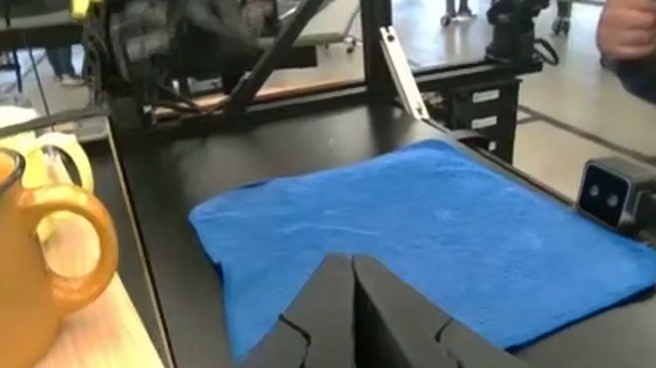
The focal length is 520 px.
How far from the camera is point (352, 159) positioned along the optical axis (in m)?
0.57

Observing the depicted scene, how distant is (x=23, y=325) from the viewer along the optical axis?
0.781ft

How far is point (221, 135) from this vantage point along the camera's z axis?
0.66 m

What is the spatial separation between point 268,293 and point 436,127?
1.243ft

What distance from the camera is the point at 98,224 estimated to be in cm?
25.8

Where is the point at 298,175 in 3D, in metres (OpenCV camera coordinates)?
(-0.031, -0.009, 0.539)

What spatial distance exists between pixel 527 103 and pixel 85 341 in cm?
317.9

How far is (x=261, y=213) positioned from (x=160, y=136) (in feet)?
0.94

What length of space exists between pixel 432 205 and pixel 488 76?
16.55 inches

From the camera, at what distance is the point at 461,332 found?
0.233ft

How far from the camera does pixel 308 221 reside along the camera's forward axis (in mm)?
442

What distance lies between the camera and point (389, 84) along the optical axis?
0.73m

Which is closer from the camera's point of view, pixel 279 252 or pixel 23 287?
pixel 23 287

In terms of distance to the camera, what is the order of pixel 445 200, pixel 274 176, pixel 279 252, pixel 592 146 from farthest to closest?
pixel 592 146 > pixel 274 176 > pixel 445 200 > pixel 279 252

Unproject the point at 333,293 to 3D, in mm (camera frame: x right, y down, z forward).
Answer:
(1, 18, 84)

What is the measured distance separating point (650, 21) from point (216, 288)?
18.43 inches

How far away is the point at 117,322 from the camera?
273mm

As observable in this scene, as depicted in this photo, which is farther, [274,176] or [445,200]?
[274,176]

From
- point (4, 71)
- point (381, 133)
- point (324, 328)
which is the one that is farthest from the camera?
point (4, 71)

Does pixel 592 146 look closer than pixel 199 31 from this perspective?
No

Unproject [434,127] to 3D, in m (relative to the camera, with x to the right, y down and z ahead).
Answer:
(0.133, -0.071, 0.659)

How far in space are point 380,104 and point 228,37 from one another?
30.4 centimetres

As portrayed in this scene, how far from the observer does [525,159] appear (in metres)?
2.42
